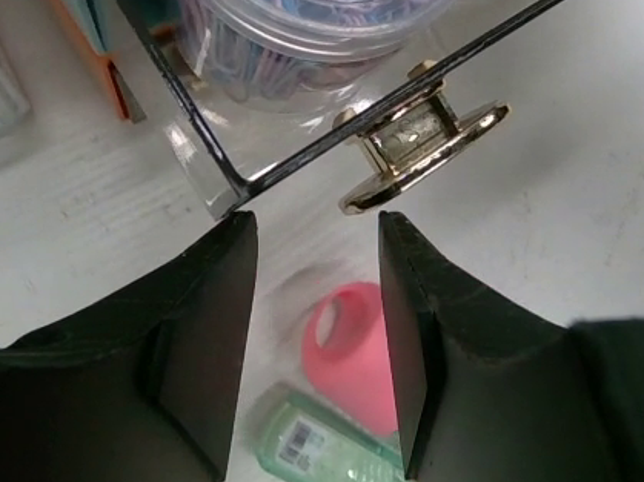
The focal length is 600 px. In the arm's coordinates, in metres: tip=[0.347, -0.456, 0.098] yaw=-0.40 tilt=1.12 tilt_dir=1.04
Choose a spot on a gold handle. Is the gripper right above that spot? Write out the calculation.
Gold handle: at (424, 141)
Going straight down, the gripper lands at: (264, 245)
Gap right in the image ≈ 0.017 m
Gap up in the image ≈ 0.015 m
Image right, in the arm's axes = (cos(yaw), sin(yaw)) = (cos(-0.40), sin(-0.40)) = (0.921, -0.389)
Image up, in the arm's axes = (-sin(yaw), cos(yaw)) = (0.389, 0.921)
Move = gap right × image right + gap up × image up = 0.017 × (0.921, -0.389) + 0.015 × (0.389, 0.921) = (0.021, 0.007) m
Goal = tip + move = (0.347, -0.456) + (0.021, 0.007) = (0.368, -0.449) m
Distance to move = √(0.021² + 0.007²) = 0.022 m
Lined up (within 0.02 m)? 0.022 ≥ 0.02, so no
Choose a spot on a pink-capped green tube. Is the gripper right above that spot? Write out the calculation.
Pink-capped green tube: at (363, 356)
Going straight down, the gripper lands at: (264, 245)
Gap right in the image ≈ 0.027 m
Gap up in the image ≈ -0.036 m
Image right, in the arm's axes = (cos(yaw), sin(yaw)) = (cos(-0.40), sin(-0.40)) = (0.921, -0.389)
Image up, in the arm's axes = (-sin(yaw), cos(yaw)) = (0.389, 0.921)
Move = gap right × image right + gap up × image up = 0.027 × (0.921, -0.389) + (-0.036) × (0.389, 0.921) = (0.011, -0.044) m
Goal = tip + move = (0.347, -0.456) + (0.011, -0.044) = (0.358, -0.500) m
Distance to move = √(0.011² + (-0.044)²) = 0.045 m
Lined up (within 0.02 m)? 0.045 ≥ 0.02, so no
